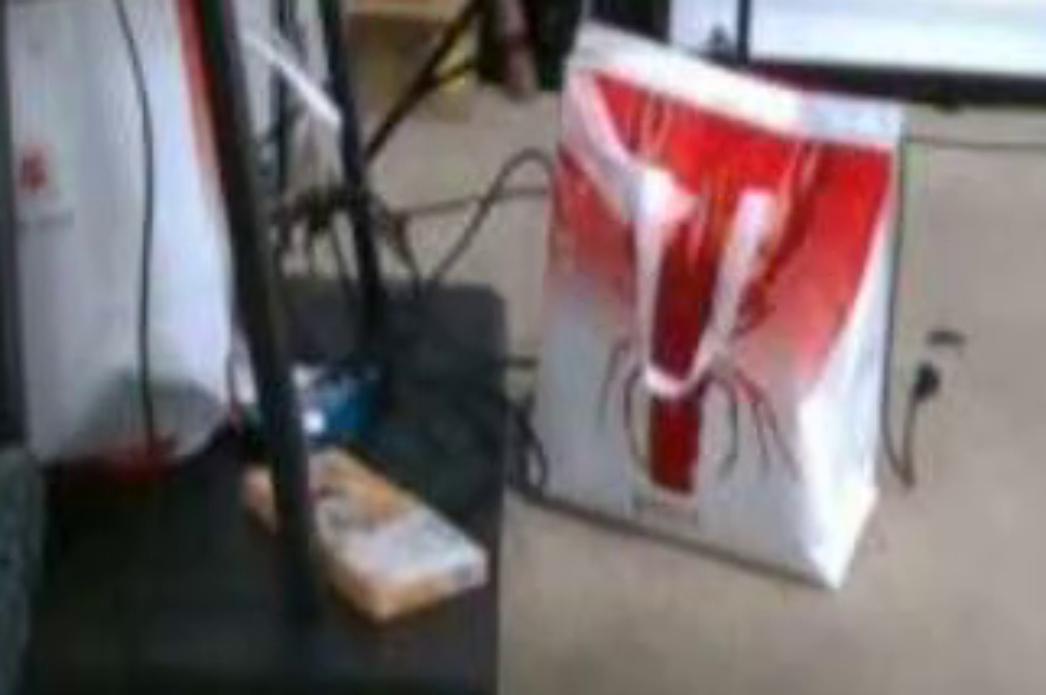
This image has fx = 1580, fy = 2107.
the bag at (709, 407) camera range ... 128.1 centimetres.
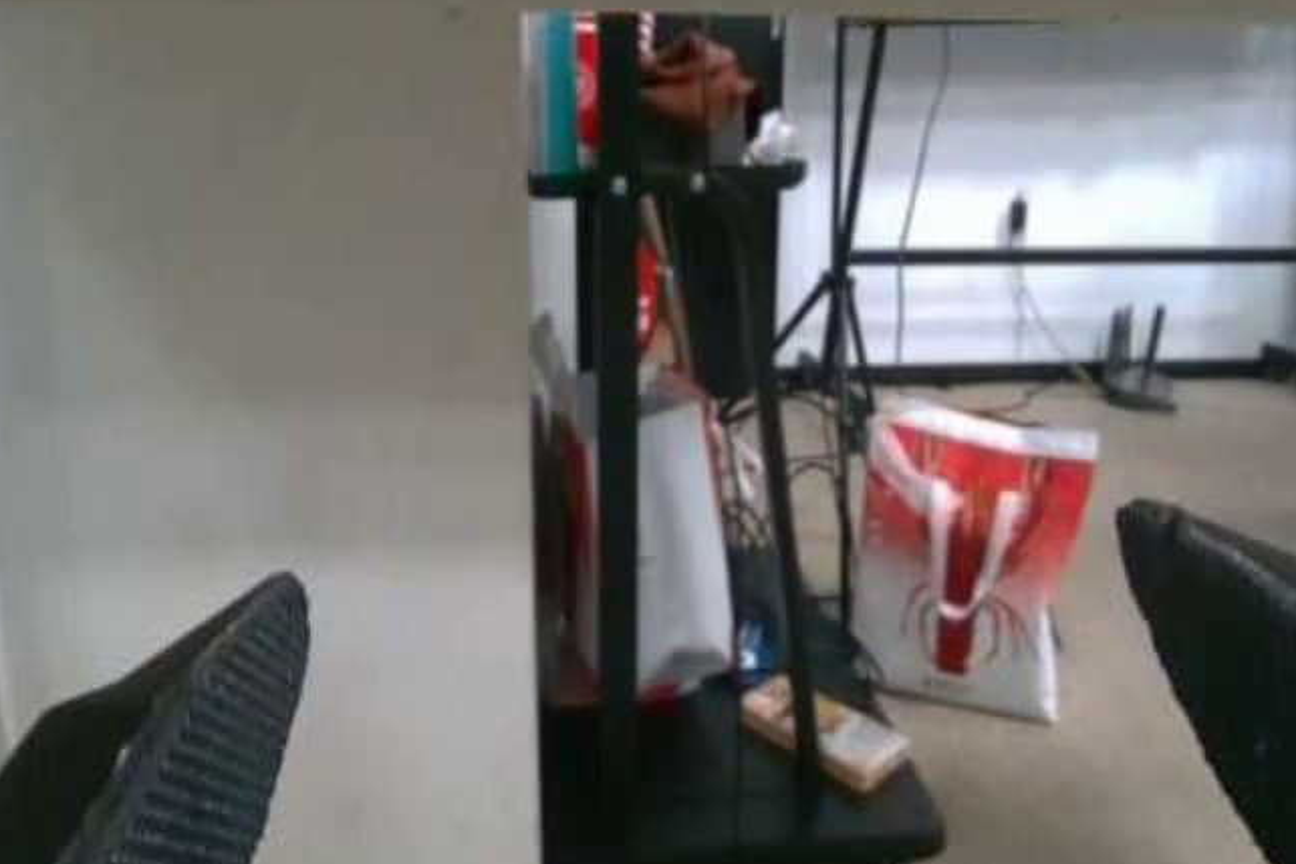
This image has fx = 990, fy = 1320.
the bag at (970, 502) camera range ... 127.8 centimetres.
